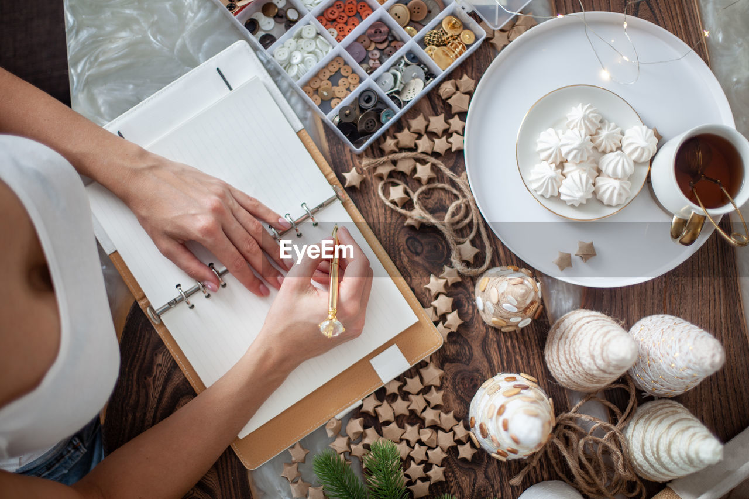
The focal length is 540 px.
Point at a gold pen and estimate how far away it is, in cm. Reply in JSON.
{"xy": [332, 322], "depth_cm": 47.8}
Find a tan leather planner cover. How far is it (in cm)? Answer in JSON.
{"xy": [335, 387], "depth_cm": 55.0}
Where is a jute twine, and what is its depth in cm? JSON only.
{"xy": [593, 450], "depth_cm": 52.7}
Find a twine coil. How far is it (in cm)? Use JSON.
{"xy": [450, 218], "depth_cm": 56.1}
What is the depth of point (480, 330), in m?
0.562
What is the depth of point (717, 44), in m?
0.576
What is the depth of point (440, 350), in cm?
56.0
